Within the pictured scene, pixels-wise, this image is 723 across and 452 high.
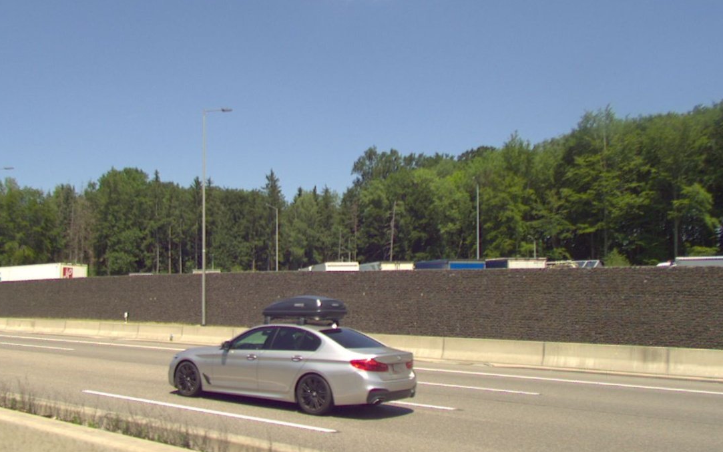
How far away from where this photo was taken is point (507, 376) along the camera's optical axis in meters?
9.13

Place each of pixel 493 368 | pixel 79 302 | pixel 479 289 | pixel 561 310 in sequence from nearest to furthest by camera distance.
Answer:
pixel 493 368 < pixel 561 310 < pixel 479 289 < pixel 79 302

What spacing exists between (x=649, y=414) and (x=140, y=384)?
32.7ft

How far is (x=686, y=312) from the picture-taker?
24.1 m

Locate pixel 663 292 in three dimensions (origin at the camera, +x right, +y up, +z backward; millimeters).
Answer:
(10135, -2265, -24465)

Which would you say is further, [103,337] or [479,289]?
[103,337]

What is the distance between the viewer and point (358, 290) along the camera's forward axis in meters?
31.1

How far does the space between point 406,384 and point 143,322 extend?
33.1 metres

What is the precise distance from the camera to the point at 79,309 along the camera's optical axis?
43.2 m

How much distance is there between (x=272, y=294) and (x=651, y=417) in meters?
23.9

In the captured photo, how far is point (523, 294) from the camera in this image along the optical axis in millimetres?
27049

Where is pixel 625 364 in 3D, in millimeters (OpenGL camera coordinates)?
(7808, -4076, -21231)

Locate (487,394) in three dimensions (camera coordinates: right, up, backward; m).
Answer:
(1.63, -2.20, -9.08)

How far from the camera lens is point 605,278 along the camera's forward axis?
83.8 feet

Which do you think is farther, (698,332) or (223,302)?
(223,302)

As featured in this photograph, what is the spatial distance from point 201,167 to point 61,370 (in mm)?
21263

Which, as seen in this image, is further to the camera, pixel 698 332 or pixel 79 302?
pixel 79 302

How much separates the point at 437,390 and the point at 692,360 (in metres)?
13.8

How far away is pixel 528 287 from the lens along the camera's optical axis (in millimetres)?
27034

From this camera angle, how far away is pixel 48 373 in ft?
52.2

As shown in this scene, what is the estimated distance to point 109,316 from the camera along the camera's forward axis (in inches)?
1623

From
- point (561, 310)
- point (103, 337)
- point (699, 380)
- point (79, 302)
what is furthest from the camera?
point (79, 302)

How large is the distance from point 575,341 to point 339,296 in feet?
34.9
